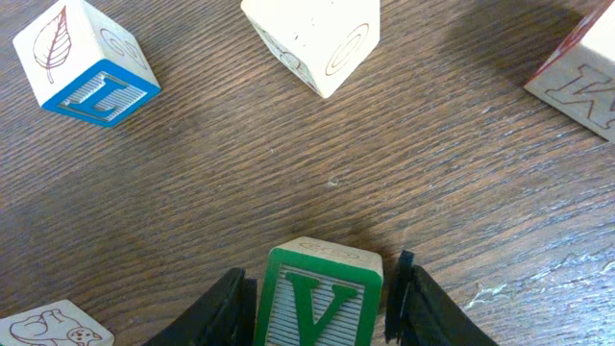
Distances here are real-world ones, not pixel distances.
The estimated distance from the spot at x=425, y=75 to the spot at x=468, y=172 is 37 mm.
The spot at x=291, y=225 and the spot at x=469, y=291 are 63 mm apart.
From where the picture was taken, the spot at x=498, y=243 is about 99 mm away.
